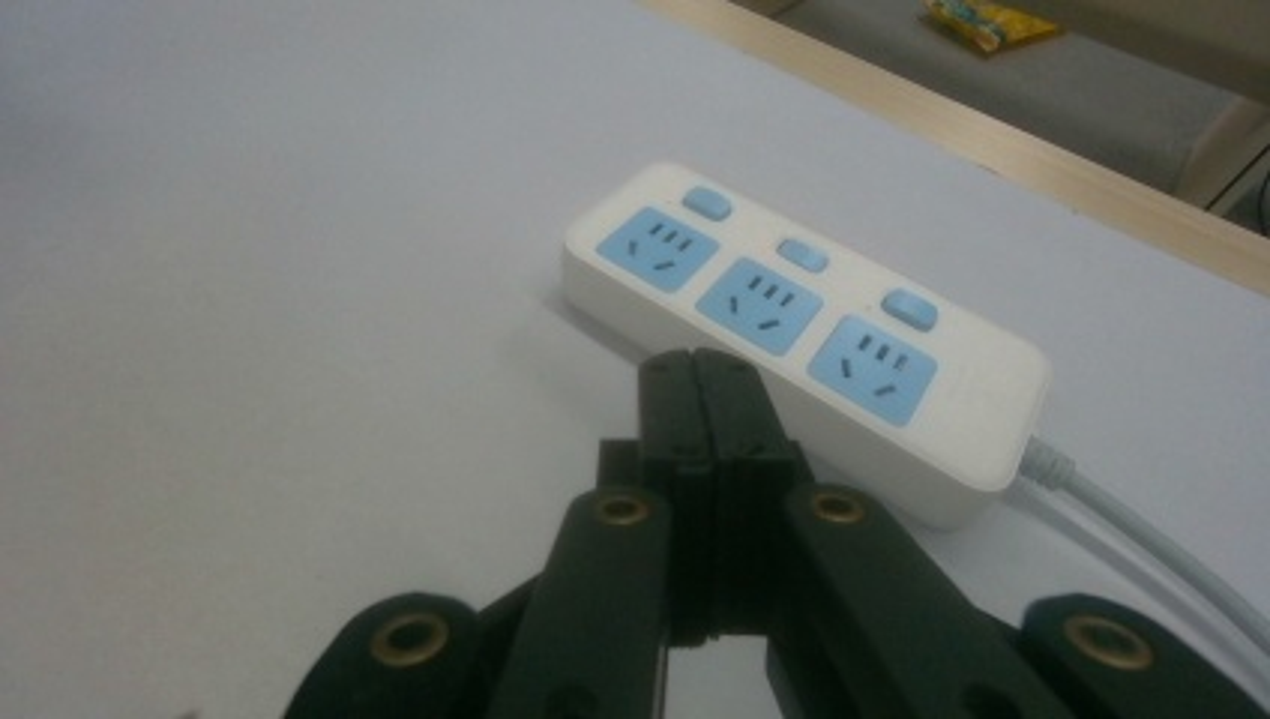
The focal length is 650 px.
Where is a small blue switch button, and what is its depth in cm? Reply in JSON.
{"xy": [906, 307], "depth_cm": 22.3}
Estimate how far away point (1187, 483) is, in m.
0.231
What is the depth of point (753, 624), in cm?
8.1
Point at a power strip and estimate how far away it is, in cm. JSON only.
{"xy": [906, 384], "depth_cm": 20.5}
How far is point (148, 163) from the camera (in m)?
0.281
